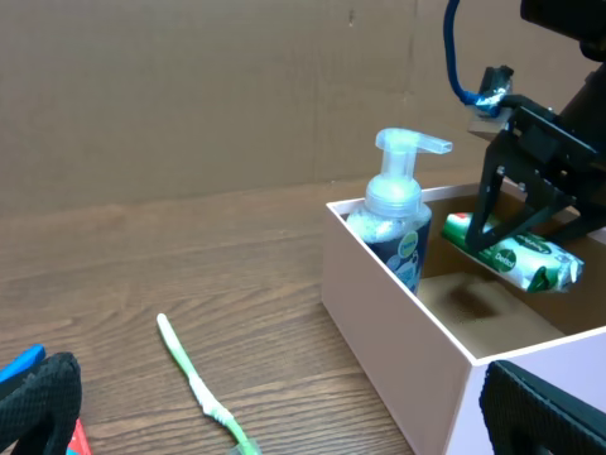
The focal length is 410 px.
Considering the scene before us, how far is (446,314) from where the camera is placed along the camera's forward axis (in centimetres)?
38.1

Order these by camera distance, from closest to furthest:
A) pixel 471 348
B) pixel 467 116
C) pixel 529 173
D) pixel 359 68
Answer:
pixel 529 173 → pixel 471 348 → pixel 359 68 → pixel 467 116

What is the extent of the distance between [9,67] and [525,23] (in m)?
0.715

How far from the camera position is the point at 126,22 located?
0.477m

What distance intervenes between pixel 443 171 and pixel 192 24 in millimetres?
454

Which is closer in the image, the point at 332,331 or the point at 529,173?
the point at 529,173

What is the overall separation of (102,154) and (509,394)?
1.857ft

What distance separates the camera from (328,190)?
0.628 m

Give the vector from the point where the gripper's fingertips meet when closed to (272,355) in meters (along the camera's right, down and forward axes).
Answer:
(-0.020, 0.070, 0.236)

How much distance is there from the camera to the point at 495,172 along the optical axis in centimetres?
30.3

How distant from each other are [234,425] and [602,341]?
8.59 inches

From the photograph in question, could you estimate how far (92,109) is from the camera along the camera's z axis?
1.671ft

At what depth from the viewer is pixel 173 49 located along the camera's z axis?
0.506 m

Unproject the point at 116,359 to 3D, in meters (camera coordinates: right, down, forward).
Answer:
(-0.150, 0.106, 0.322)

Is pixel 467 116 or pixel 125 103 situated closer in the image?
pixel 125 103

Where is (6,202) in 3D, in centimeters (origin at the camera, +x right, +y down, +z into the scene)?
(-39.9, -3.3, 53.0)

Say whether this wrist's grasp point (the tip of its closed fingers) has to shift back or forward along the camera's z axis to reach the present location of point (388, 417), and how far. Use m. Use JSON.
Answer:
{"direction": "forward", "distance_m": 0.188}

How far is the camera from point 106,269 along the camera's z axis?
43.4 cm

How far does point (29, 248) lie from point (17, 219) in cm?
9.6

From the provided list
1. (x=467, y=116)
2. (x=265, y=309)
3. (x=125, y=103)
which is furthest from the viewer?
(x=467, y=116)

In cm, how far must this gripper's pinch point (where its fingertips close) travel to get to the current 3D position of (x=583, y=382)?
22.0

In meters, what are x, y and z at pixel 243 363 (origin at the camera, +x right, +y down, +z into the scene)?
(-0.048, 0.108, 0.323)

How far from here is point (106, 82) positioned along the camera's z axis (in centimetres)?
50.0

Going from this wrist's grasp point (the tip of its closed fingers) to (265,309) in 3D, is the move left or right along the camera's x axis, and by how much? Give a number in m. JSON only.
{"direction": "left", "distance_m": 0.030}

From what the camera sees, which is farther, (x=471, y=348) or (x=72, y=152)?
(x=72, y=152)

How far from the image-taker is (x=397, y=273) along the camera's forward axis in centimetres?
33.4

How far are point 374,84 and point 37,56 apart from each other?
44.1 cm
